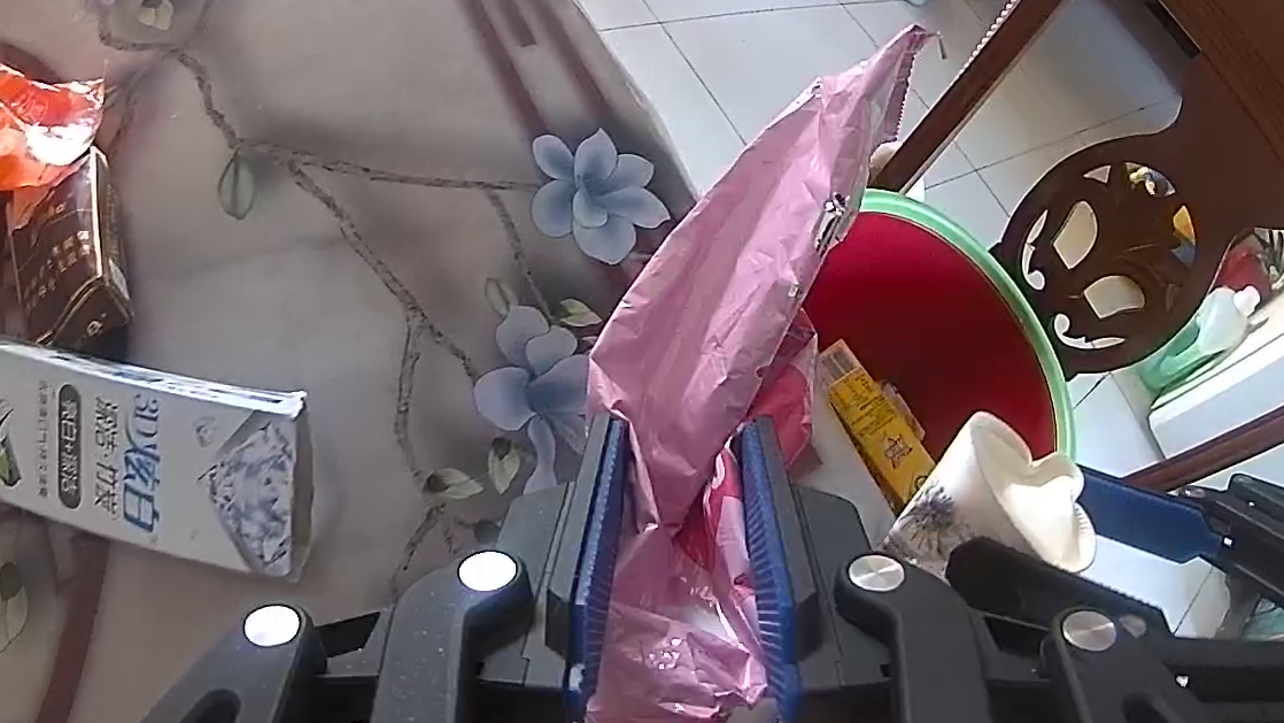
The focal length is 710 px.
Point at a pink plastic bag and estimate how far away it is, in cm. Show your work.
Pixel: (711, 345)
Edges: (593, 350), (809, 405)
Size in pixels = √((809 - 593)² + (405 - 350)²) = 223 px
Real size ≈ 4.2 cm
Distance from the camera = focal length · real size / size in pixels = 710 · 4.2 / 223 = 13.4 cm
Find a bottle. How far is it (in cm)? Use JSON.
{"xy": [1221, 318], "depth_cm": 127.7}
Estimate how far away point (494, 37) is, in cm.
32.2
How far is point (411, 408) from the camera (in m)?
0.224
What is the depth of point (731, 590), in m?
0.100
